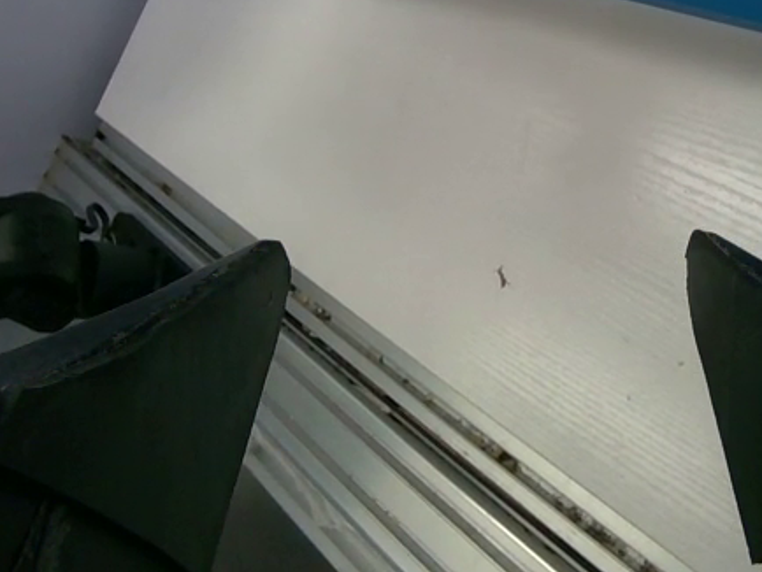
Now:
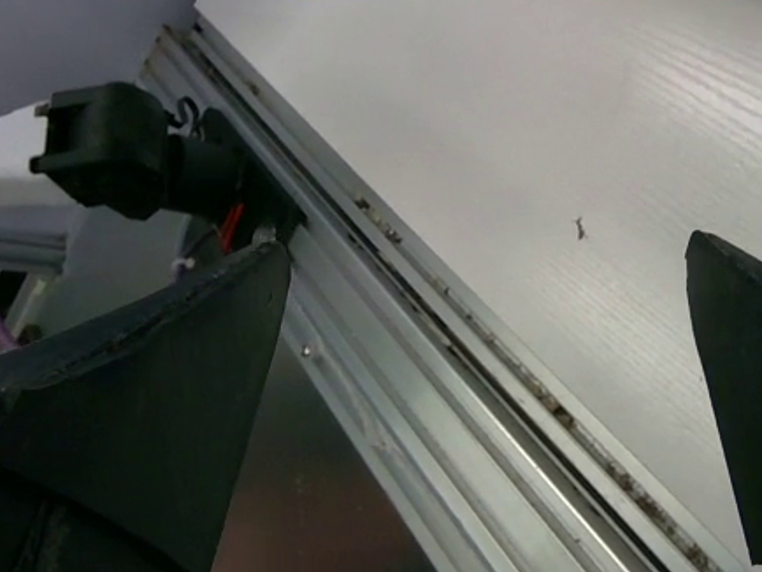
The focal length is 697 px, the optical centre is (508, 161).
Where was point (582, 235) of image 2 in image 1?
[504, 283]
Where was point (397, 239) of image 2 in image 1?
[327, 316]
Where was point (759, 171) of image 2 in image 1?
[654, 201]
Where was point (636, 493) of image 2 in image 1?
[585, 523]
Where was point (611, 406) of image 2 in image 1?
[551, 440]
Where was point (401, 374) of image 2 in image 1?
[343, 449]
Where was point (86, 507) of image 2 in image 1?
on the gripper
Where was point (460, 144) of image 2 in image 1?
[380, 215]
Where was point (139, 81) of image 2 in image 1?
[45, 192]
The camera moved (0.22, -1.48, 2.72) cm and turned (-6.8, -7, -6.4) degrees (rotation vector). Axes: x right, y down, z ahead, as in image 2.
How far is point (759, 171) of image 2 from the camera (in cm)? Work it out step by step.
Same point in image 1: (654, 201)
Lens distortion: small
Without the rotation = (654, 201) rotated by (6.8, 7, 6.4) degrees = (744, 140)
Disparity in y = 140 - 171 = -31 px
Pixels from centre = 140 - 161 = -21 px
Depth = (focal length · move down - pixels from centre · move ahead) / disparity = (697 · (-1.48) - (-21) · 2.72) / (-31) = (-1031.56 - (-57.12)) / (-31) = -974.44 / (-31) = 31.4 cm
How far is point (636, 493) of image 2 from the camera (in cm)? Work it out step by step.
Same point in image 1: (585, 523)
Lens distortion: small
Without the rotation = (585, 523) rotated by (6.8, 7, 6.4) degrees = (631, 439)
Disparity in y = 439 - 493 = -54 px
Pixels from centre = 439 - 161 = 278 px
Depth = (focal length · move down - pixels from centre · move ahead) / disparity = (697 · (-1.48) - 278 · 2.72) / (-54) = (-1031.56 - 756.16) / (-54) = -1787.72 / (-54) = 33.1 cm
